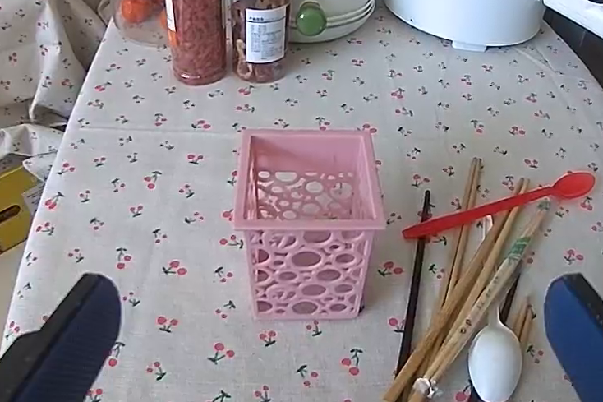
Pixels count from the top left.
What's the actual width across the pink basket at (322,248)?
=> 75mm
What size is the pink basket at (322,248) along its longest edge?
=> 118mm
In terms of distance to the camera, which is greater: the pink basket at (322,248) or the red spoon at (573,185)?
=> the red spoon
